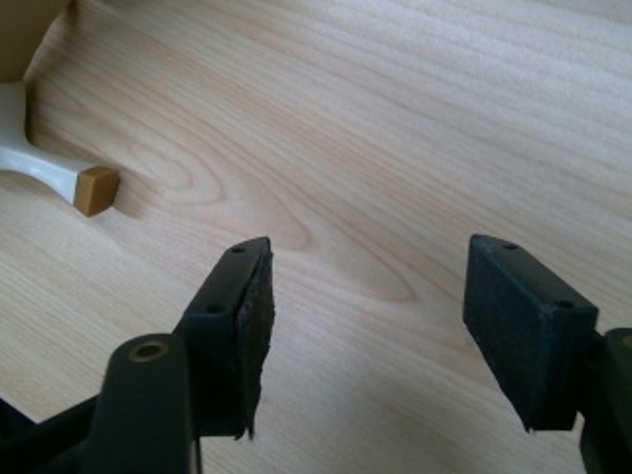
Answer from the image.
**Checking: how far is pixel <10, 322> from my camera right now? Reply in plain English.**
I'd say 17.9 centimeters.

**Checking: how far is pixel <24, 234> from my camera right now? Reply in plain English.**
I'd say 17.7 centimeters.

**Checking: how far is pixel <627, 186> from my camera right now? Reply in plain English.**
I'd say 12.6 centimeters.

